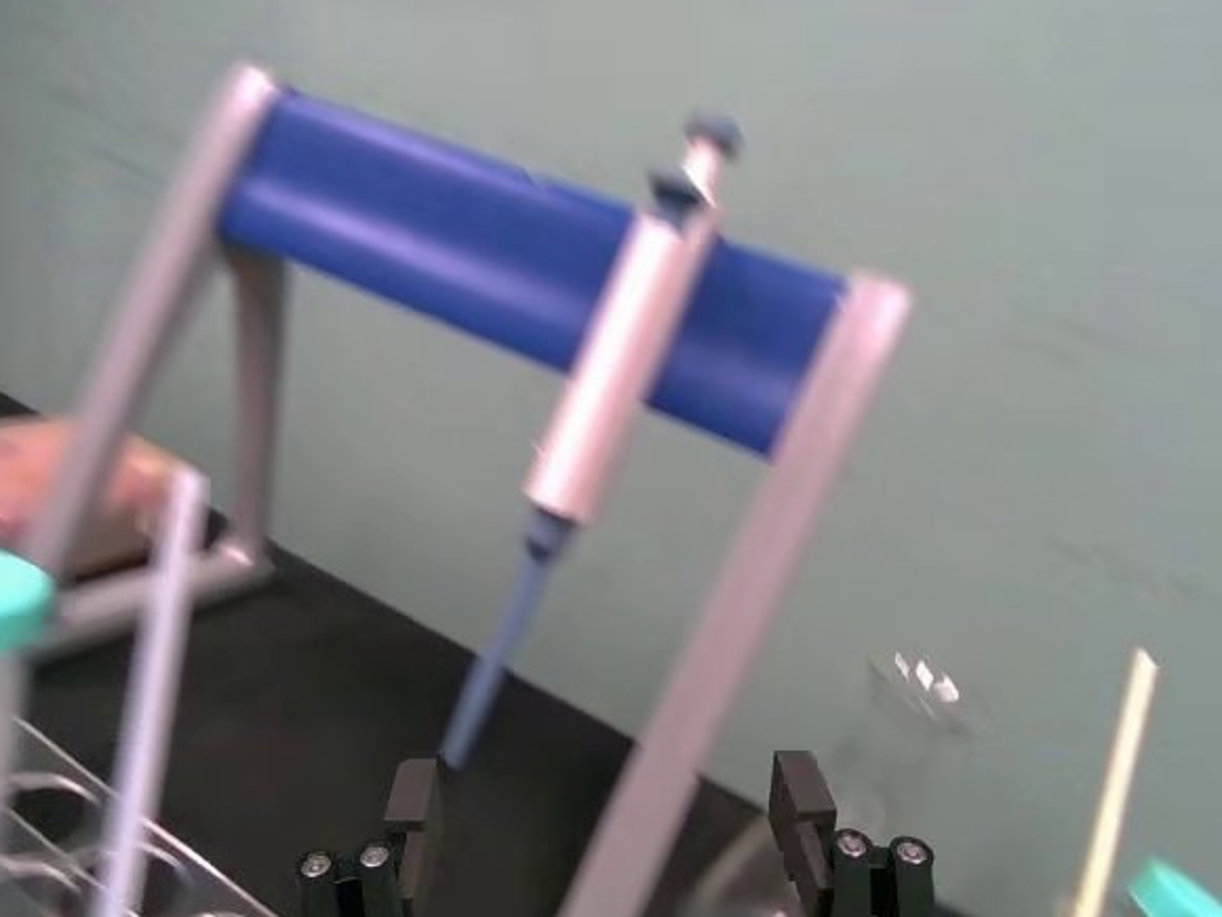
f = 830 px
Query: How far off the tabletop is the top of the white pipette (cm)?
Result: 29.6
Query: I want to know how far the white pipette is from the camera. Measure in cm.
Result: 27.2
